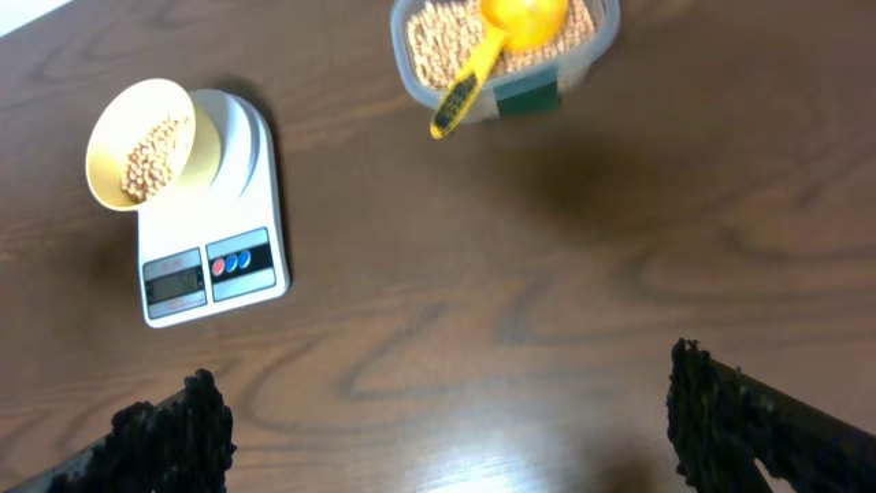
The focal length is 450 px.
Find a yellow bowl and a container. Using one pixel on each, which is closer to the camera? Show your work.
Yellow bowl: at (153, 100), depth: about 39.7 cm
Container: at (524, 91), depth: about 30.7 cm
Compare the depths: 30.7 < 39.7
Closer: container
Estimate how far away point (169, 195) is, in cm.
35.9
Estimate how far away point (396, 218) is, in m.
0.383
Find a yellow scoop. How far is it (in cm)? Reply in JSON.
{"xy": [522, 21], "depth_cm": 32.3}
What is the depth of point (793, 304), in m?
0.288
